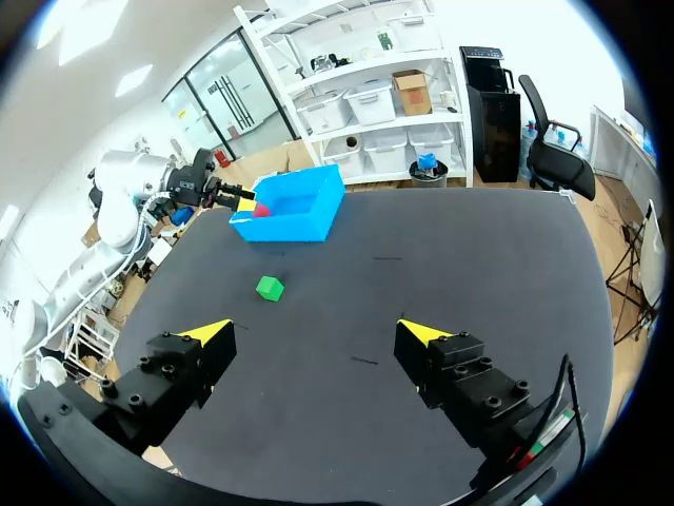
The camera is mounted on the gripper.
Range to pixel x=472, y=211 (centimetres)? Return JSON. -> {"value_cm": 32.6}
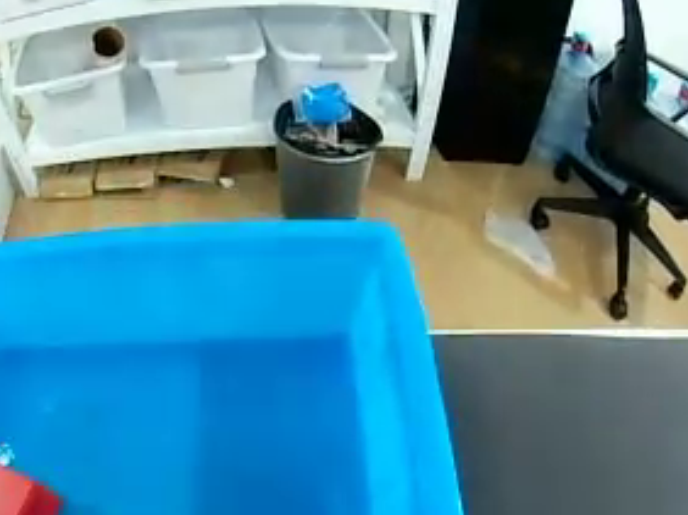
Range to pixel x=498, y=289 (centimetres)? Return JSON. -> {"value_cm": 126.6}
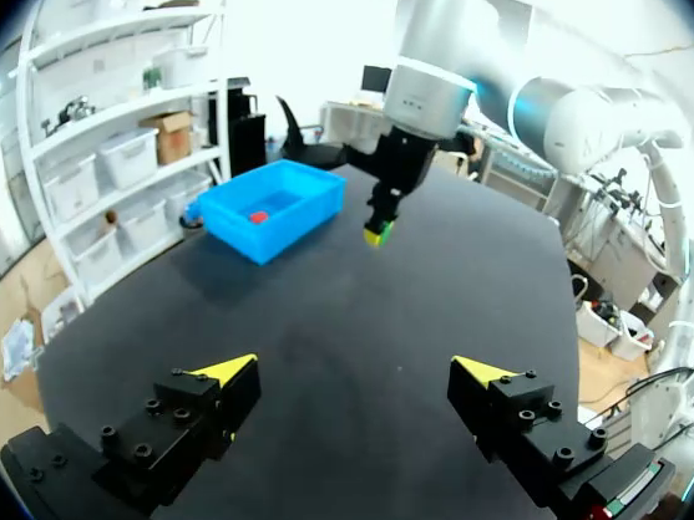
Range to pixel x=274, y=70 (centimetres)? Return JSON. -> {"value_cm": 186.0}
